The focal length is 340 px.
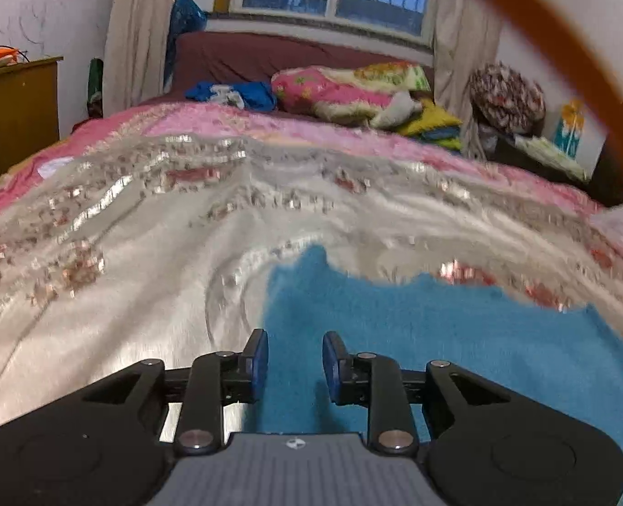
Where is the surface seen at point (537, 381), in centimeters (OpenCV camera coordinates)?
(19.1, 10.6, 22.3)

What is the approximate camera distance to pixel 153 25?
154.5 centimetres

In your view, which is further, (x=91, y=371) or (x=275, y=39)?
(x=275, y=39)

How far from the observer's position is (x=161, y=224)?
0.384 m

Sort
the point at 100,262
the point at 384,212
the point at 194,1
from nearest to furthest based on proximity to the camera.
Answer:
the point at 100,262 → the point at 384,212 → the point at 194,1

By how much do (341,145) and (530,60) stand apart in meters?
1.842

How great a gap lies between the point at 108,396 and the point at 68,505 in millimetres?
43

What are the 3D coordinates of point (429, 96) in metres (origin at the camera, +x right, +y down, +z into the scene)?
(0.694, -0.910, 1.743)

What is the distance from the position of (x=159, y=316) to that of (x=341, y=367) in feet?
0.639

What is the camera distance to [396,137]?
110.1cm

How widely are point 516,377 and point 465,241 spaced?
0.299 m

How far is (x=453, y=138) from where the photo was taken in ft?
5.394

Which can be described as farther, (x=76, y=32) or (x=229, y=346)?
(x=76, y=32)

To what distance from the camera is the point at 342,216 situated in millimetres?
479

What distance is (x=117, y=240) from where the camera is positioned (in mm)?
339

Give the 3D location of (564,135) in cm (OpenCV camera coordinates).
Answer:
(146.8, -68.2, 146.2)

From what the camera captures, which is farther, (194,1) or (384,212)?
(194,1)

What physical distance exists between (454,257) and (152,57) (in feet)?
6.788

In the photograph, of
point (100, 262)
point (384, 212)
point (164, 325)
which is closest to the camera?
point (164, 325)

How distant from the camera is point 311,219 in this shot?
17.64 inches

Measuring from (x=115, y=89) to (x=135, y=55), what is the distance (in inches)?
9.53

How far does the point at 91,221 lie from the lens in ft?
1.182

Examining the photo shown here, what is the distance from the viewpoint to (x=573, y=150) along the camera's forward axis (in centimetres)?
142.2
